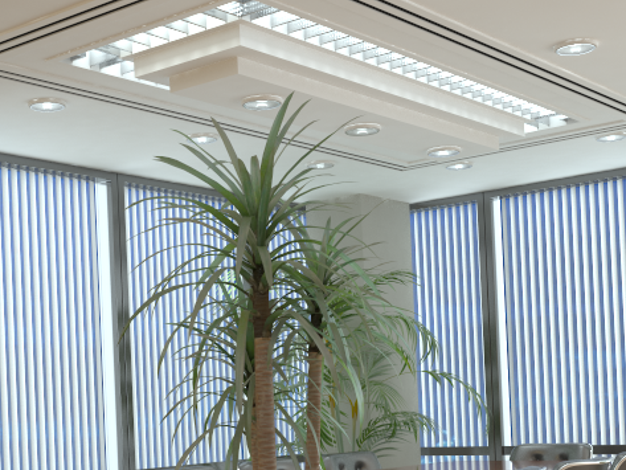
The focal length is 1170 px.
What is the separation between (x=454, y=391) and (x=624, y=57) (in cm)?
470

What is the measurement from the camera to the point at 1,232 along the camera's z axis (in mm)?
8143

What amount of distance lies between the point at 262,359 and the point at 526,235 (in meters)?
7.66

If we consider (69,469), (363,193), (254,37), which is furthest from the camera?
(363,193)

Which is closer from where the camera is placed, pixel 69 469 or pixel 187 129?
pixel 187 129

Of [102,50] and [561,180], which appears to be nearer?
[102,50]

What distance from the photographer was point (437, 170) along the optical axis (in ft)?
31.2

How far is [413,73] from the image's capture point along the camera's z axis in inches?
269

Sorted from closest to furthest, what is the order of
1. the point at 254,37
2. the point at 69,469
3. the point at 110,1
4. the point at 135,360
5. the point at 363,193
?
the point at 110,1, the point at 254,37, the point at 69,469, the point at 135,360, the point at 363,193

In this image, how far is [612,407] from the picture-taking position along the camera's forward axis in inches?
385

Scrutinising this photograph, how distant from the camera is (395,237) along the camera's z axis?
10.7 m

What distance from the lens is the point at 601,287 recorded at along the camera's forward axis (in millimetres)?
10013

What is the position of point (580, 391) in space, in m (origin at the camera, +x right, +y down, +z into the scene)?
(2.28, 1.34, 10.02)

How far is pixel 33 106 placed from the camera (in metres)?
6.83

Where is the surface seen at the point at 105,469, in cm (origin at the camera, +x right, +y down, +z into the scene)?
(-156, 175, 856)

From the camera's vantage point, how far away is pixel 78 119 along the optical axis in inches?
287

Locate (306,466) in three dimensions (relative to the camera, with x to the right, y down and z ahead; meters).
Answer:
(-0.02, 0.65, 3.22)

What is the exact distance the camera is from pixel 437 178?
9.84 m

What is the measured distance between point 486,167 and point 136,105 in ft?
11.5

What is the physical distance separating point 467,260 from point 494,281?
1.45 feet

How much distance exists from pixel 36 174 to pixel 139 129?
1255 mm

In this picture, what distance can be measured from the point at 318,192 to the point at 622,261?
2605 mm

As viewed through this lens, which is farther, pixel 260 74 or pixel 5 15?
pixel 260 74
